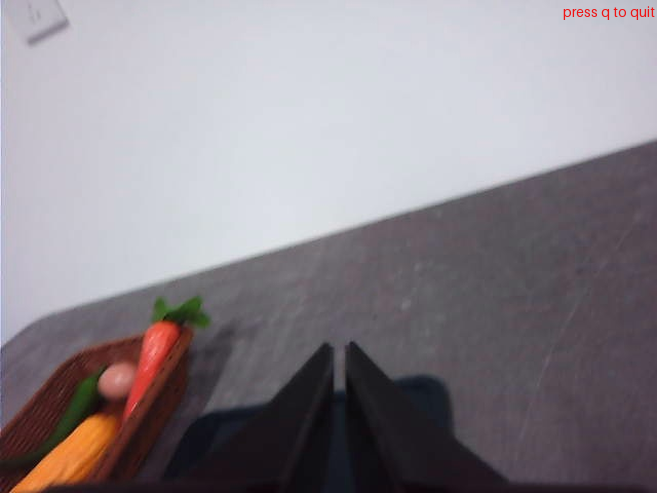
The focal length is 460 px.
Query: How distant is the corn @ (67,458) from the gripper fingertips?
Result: 16.9 inches
